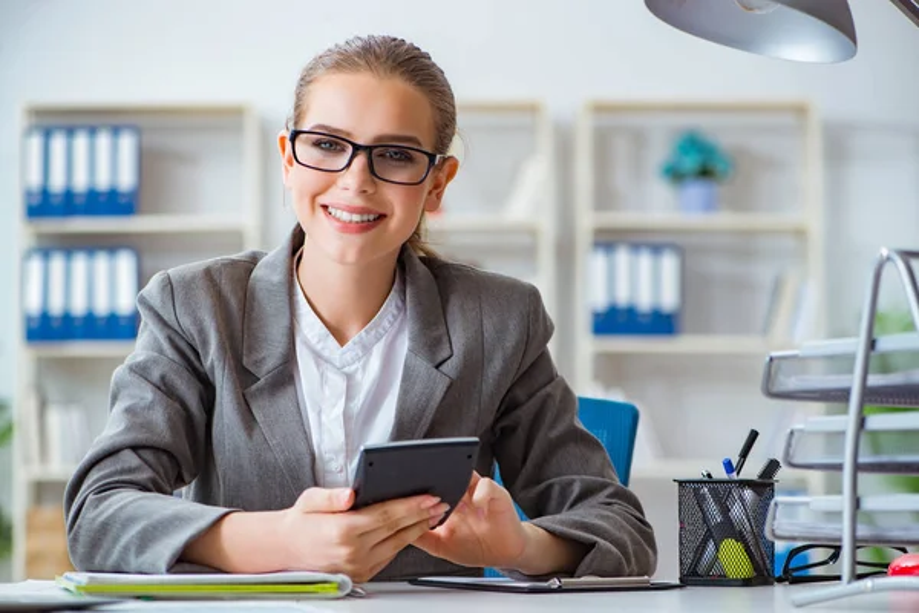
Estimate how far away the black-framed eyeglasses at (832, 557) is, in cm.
149.0
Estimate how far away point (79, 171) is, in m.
4.402
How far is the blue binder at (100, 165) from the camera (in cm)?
441.0
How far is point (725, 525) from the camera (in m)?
1.426
